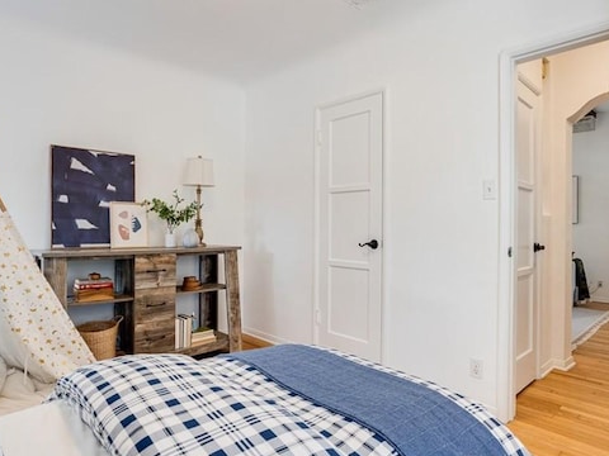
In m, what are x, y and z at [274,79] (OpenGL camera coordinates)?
(-0.28, 1.40, -3.74)

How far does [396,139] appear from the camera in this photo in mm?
2826

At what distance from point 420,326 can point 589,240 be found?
4905mm

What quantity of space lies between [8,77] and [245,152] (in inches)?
79.1

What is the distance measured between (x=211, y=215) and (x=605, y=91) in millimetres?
3355

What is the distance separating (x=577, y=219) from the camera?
6.15 metres

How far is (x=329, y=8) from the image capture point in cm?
260

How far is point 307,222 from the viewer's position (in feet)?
11.4

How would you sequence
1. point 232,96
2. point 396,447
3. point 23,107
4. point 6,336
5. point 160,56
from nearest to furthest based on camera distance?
point 396,447, point 6,336, point 23,107, point 160,56, point 232,96

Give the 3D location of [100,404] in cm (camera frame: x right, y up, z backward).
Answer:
(-49, -43, -95)

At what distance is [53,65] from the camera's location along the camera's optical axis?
2.89 metres

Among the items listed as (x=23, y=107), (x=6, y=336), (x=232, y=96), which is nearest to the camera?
(x=6, y=336)

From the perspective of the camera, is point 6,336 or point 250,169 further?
point 250,169

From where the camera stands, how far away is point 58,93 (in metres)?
2.92

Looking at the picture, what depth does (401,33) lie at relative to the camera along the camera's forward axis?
279 centimetres

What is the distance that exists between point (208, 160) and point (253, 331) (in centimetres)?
174

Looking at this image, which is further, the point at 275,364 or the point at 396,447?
the point at 275,364

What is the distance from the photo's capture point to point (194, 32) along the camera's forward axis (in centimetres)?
289

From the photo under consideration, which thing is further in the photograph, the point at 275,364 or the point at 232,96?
the point at 232,96

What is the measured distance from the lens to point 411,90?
108 inches

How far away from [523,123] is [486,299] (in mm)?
1289

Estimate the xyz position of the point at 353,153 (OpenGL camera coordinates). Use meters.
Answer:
(0.38, 0.58, -3.12)

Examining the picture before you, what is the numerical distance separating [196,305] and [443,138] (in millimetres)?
2544
